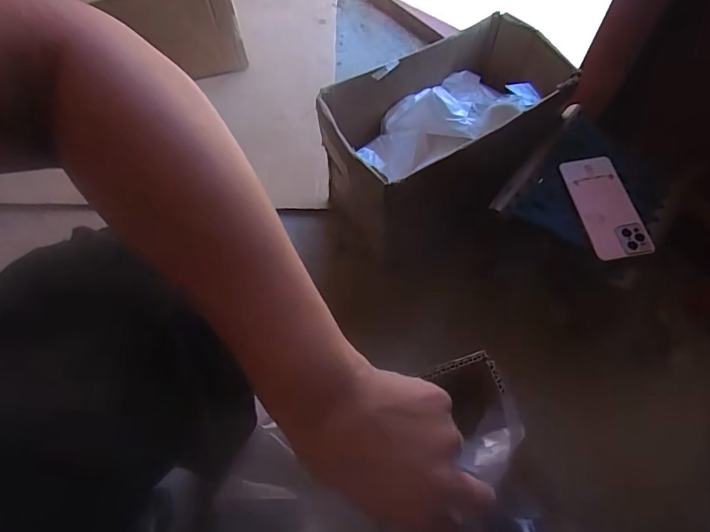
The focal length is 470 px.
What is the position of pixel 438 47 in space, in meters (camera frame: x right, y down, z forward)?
(0.127, -0.331, 0.702)

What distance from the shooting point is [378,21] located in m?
1.09

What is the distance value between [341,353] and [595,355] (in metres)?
0.64

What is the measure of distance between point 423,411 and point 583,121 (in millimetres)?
646

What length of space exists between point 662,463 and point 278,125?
2.957 feet

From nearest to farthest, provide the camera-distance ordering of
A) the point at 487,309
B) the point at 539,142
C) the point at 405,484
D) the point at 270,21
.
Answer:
1. the point at 405,484
2. the point at 539,142
3. the point at 487,309
4. the point at 270,21

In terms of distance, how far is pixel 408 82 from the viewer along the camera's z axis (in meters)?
0.72

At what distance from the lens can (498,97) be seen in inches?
27.93

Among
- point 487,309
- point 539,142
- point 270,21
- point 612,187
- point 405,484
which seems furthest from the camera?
point 270,21

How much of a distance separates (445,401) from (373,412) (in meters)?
0.05

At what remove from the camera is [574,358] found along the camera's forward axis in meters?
0.75

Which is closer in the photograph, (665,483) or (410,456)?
(410,456)

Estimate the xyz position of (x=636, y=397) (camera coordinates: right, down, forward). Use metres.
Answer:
(0.442, 0.208, 0.711)

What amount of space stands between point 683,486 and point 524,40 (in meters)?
0.70

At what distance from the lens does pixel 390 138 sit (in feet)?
2.36

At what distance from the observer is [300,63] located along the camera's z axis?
40.89 inches

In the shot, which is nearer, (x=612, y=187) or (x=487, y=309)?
(x=612, y=187)

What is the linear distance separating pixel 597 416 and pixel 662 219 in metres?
0.33

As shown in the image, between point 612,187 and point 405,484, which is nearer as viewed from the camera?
point 405,484

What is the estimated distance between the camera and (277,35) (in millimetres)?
1066

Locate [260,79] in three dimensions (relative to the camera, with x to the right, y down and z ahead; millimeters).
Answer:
(-201, -400, 1014)

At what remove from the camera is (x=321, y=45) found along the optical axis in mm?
1054

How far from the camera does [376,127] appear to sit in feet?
2.47
